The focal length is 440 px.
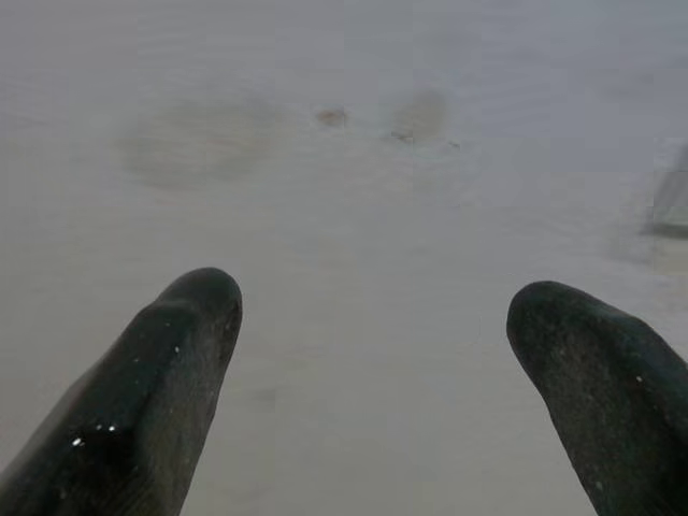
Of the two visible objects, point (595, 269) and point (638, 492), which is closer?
point (638, 492)

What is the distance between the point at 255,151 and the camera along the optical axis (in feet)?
0.77

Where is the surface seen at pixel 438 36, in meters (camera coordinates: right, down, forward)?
(0.044, -0.109, 0.212)

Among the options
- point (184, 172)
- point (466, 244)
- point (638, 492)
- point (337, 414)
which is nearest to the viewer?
point (638, 492)

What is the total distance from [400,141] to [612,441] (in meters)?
0.19

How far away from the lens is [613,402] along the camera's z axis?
0.224ft

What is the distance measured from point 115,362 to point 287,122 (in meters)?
0.18

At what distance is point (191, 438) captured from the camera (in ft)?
0.24

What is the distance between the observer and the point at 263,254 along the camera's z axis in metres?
0.26

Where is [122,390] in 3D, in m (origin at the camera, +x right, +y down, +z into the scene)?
(-0.031, 0.018, 0.060)

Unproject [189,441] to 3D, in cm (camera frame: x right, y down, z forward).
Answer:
(-2.7, 3.1, 7.3)

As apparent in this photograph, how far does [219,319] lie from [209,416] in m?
0.02

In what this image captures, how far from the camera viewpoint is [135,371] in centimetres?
6.3

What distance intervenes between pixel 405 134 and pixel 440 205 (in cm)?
4.6

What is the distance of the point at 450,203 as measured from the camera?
9.92 inches

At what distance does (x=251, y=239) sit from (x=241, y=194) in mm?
27

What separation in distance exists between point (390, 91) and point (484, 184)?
0.07 metres

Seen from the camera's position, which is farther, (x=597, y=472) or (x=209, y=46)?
(x=209, y=46)

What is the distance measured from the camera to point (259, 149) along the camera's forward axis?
234mm

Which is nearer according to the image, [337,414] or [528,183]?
[528,183]

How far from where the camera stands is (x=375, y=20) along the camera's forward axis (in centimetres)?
20.8

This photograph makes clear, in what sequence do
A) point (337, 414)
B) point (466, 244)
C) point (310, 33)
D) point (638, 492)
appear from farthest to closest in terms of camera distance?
point (337, 414), point (466, 244), point (310, 33), point (638, 492)

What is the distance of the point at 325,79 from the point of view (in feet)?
0.72
